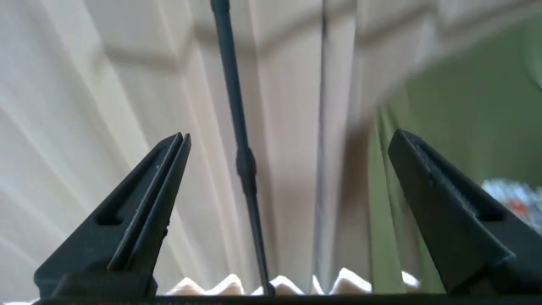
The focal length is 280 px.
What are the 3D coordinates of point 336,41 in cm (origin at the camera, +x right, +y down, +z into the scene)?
(12.3, -20.1, 49.9)

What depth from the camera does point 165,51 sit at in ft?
1.76

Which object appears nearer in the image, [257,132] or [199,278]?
[257,132]

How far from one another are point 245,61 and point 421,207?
1.599ft

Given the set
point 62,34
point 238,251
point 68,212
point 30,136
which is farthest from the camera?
point 238,251

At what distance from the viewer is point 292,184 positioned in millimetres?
763

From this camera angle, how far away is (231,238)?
0.93 metres

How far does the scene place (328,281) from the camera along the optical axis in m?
1.06

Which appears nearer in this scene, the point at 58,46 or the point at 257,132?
the point at 58,46

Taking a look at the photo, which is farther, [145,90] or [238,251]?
[238,251]

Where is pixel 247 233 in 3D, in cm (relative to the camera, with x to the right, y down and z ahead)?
(-6.6, 25.4, 88.6)

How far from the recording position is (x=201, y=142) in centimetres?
67.9

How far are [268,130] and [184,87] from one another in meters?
0.22

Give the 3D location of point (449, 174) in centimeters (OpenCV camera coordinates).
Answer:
(8.3, 0.9, 12.7)

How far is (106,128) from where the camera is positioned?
0.64 m

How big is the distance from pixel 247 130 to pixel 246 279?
683mm

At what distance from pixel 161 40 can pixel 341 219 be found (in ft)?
2.18

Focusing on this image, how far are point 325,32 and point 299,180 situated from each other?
1.249 ft

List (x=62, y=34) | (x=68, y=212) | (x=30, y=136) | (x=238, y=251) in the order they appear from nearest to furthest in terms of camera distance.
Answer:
(x=62, y=34)
(x=30, y=136)
(x=68, y=212)
(x=238, y=251)

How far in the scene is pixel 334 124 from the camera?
1.978 feet

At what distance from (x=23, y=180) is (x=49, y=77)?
325 millimetres

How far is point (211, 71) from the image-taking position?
0.53 metres

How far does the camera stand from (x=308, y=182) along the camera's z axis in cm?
73.1
